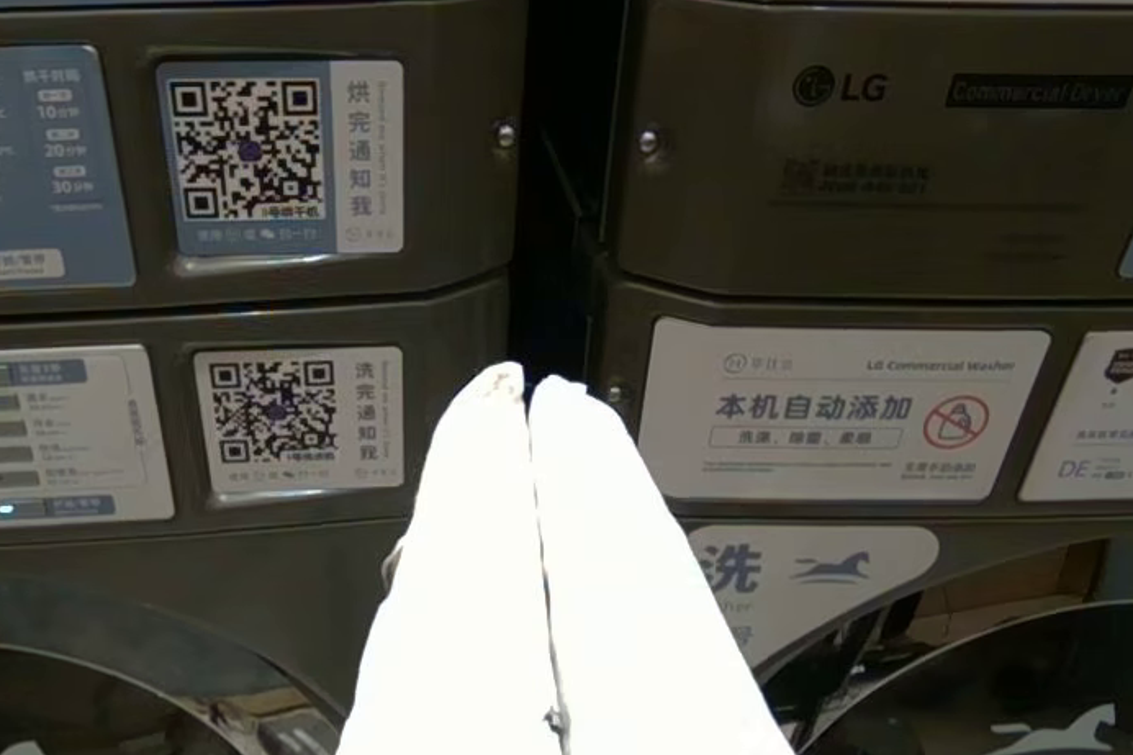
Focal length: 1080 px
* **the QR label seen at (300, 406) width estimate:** 9.9 centimeters.
